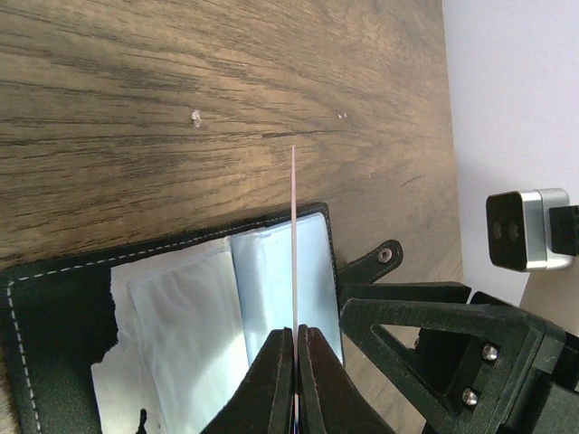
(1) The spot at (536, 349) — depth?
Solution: 0.137 metres.
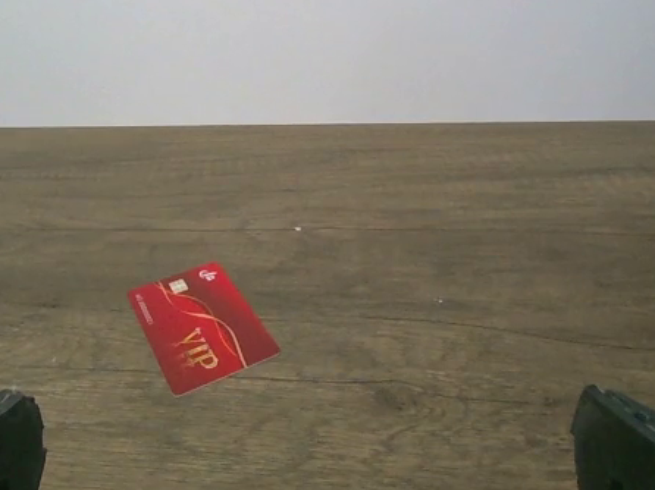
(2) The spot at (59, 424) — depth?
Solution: 0.242 metres.
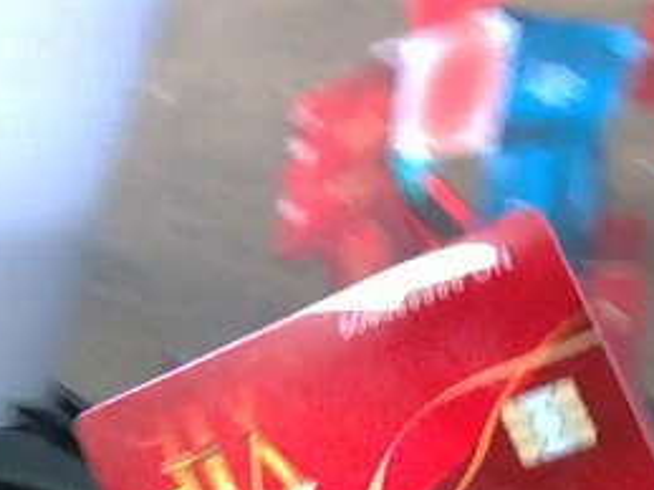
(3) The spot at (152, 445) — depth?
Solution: 0.158 metres.
